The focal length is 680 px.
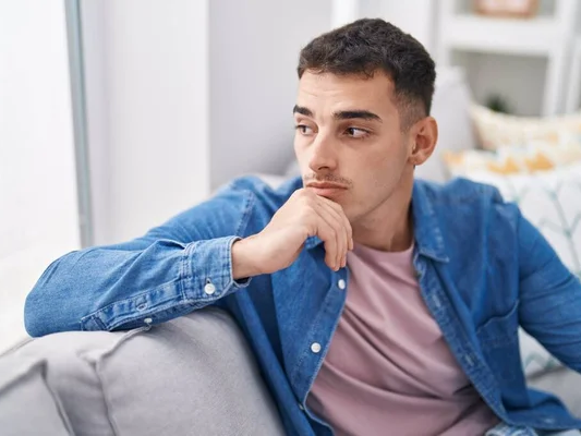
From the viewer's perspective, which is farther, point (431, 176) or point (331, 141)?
point (431, 176)

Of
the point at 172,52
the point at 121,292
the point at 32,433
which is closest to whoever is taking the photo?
the point at 32,433

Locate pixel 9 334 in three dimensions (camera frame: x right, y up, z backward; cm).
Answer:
(-54, -22, -129)

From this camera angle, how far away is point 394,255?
1290mm

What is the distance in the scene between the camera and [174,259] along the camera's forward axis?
0.98m

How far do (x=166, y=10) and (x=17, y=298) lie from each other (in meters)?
0.71

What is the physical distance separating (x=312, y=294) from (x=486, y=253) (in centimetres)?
37

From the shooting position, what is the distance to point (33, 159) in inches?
53.6

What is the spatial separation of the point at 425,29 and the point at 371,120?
1924mm

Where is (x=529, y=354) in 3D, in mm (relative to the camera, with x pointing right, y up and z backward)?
(573, -328, -1633)

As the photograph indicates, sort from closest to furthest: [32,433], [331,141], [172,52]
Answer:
[32,433] → [331,141] → [172,52]

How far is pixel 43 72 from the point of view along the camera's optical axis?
1.38 meters

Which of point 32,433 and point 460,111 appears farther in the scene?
point 460,111

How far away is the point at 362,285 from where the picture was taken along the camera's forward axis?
49.2 inches

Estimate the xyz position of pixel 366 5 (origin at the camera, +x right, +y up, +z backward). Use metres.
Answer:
(0.26, 0.74, -2.36)

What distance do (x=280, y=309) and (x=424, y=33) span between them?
6.80ft

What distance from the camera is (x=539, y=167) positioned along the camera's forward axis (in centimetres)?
203

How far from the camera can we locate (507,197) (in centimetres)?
174

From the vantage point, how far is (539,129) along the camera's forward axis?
2.24 meters

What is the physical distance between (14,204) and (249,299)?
20.9 inches

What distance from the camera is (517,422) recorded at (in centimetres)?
129

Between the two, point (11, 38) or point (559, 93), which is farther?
point (559, 93)

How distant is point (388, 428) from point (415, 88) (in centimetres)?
61
